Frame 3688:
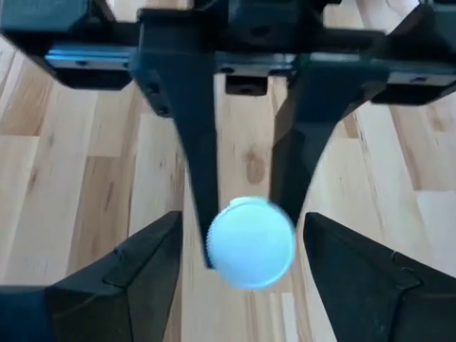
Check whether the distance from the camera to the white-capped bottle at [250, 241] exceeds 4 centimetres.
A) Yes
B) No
A
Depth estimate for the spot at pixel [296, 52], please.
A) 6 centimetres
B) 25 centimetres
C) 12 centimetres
C
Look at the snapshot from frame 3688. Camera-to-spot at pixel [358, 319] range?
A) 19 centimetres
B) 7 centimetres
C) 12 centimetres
B
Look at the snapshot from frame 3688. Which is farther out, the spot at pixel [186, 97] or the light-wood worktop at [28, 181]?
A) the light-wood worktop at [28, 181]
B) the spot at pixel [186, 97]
A
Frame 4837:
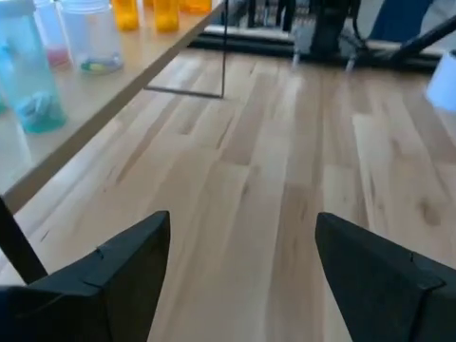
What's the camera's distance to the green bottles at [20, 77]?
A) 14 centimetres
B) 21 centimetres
A
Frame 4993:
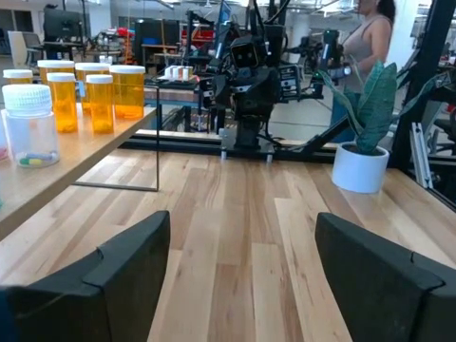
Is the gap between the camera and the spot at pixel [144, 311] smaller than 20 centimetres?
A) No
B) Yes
B
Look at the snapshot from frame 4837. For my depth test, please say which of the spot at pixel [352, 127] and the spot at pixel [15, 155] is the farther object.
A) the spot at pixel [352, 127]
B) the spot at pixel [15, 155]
A
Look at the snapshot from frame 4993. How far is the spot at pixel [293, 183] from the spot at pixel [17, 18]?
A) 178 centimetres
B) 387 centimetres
B
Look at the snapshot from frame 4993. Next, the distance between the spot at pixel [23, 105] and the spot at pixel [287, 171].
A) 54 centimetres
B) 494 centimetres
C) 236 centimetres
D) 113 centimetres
A
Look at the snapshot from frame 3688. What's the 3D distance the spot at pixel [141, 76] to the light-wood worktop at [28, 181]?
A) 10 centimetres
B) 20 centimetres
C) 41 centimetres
B
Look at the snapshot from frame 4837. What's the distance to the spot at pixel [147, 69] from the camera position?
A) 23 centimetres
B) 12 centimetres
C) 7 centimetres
A
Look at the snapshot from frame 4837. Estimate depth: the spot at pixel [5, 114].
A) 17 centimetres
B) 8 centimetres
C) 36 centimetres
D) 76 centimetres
A
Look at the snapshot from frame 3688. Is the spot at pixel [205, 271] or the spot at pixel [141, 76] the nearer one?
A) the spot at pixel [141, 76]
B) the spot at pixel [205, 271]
A
